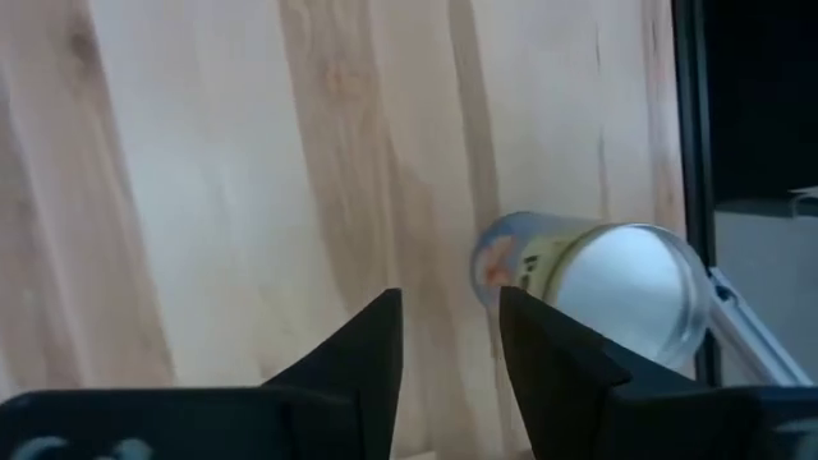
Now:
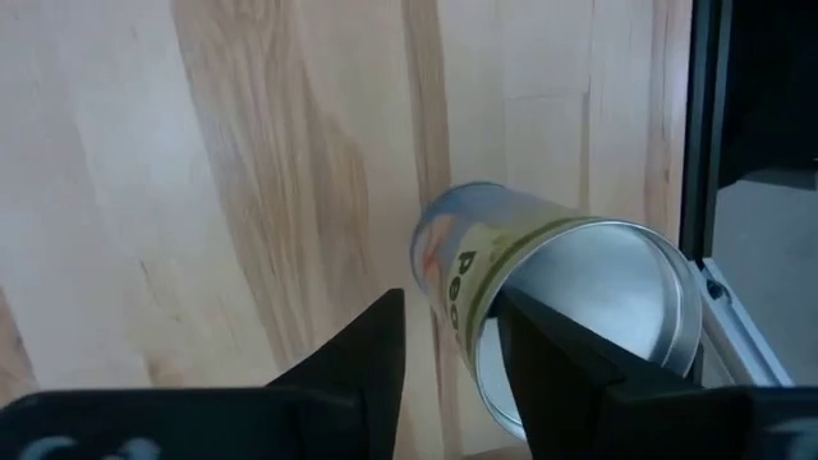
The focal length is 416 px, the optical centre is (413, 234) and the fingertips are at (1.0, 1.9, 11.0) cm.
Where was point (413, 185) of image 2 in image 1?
[470, 217]
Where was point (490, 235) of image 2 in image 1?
[548, 241]
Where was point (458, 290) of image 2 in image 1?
[529, 286]
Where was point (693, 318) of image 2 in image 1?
[702, 309]
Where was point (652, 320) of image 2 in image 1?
[672, 313]
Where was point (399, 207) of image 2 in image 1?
[460, 235]
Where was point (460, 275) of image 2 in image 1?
[530, 273]
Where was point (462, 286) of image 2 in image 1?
[532, 282]
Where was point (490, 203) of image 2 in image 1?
[540, 223]
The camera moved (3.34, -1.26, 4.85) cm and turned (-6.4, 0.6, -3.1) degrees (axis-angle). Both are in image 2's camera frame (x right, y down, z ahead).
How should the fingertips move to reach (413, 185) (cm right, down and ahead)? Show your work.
Same point in image 1: (470, 217)
Lens distortion: small
Without the rotation = (470, 217) rotated by (6.4, -0.6, 3.1) degrees = (468, 173)
Shift in x = 468 - 413 = 55 px
Pixels from centre = 468 - 413 = 55 px
Depth = (focal length * move right - pixels from centre * move ahead) / shift = (416 * 3.34 - 55 * 4.85) / 55 = (1389.44 - 266.75) / 55 = 1122.69 / 55 = 20.4 cm
Right of the camera = (x - centre x) * depth / focal length = (413 - 413) * 20.4 / 416 = 0.0 cm
Down from the camera = (y - centre y) * depth / focal length = (185 - 234) * 20.4 / 416 = -2.4 cm
Offset = (right, down, depth) - fingertips = (0.0, -2.4, 20.4) - (1.0, 1.9, 11.0) = (-1.0, -4.3, 9.4) cm
If I closed now, would that point be between the fingertips? no
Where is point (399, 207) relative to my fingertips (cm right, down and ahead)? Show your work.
Same point in image 1: (460, 235)
Lens distortion: small
Without the rotation = (460, 235) rotated by (6.4, -0.6, 3.1) degrees = (457, 191)
Shift in x = 457 - 399 = 58 px
Pixels from centre = 457 - 413 = 44 px
Depth = (focal length * move right - pixels from centre * move ahead) / shift = (416 * 3.34 - 44 * 4.85) / 58 = (1389.44 - 213.4) / 58 = 1176.04 / 58 = 20.3 cm
Right of the camera = (x - centre x) * depth / focal length = (399 - 413) * 20.3 / 416 = -0.7 cm
Down from the camera = (y - centre y) * depth / focal length = (207 - 234) * 20.3 / 416 = -1.3 cm
Offset = (right, down, depth) - fingertips = (-0.7, -1.3, 20.3) - (1.0, 1.9, 11.0) = (-1.7, -3.2, 9.3) cm
If I closed now, would that point be between the fingertips? no
